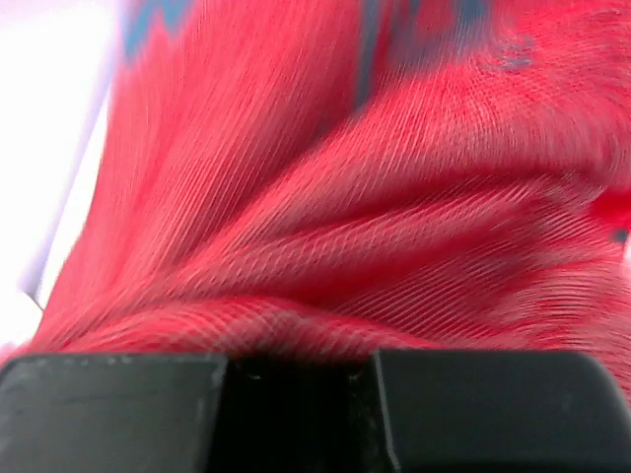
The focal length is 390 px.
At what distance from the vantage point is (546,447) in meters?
0.028

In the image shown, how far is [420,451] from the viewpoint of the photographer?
3.1 cm

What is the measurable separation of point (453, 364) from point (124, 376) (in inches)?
1.11

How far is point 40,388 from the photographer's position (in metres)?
0.032

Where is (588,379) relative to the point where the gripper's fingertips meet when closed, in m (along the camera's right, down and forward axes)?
(0.023, -0.009, -0.117)

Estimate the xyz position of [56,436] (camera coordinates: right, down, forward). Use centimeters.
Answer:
(-2.0, 1.6, 3.0)

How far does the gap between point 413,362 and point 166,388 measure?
2.3 cm

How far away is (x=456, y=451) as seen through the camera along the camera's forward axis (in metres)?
0.028

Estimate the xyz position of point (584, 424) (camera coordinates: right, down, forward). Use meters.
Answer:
(0.021, 0.014, 0.029)

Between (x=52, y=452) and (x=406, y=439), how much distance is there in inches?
1.11

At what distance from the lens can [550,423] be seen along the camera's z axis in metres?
0.029

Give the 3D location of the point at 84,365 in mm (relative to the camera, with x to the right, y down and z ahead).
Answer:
(-20, 11, 34)

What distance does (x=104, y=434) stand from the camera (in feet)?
0.097

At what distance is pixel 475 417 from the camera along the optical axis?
0.030 meters

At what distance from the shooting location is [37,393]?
0.032m

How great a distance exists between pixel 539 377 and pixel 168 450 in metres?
0.032

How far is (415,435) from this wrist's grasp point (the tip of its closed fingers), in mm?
117

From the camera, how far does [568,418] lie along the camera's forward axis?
3.0cm

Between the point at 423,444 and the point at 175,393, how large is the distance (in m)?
0.022

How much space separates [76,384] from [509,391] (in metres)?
0.036
